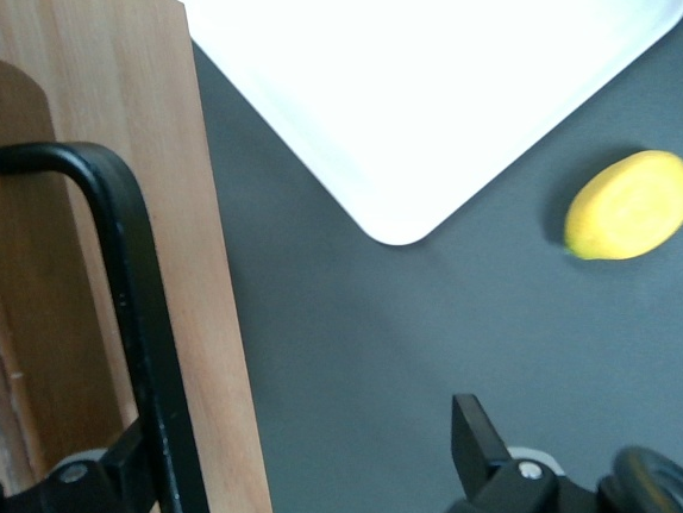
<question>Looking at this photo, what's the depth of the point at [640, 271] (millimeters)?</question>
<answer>approximately 332 millimetres</answer>
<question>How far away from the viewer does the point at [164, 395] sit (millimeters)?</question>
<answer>approximately 113 millimetres</answer>
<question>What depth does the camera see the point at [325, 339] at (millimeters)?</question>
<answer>approximately 409 millimetres</answer>
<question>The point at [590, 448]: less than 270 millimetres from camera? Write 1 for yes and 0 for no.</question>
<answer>0</answer>
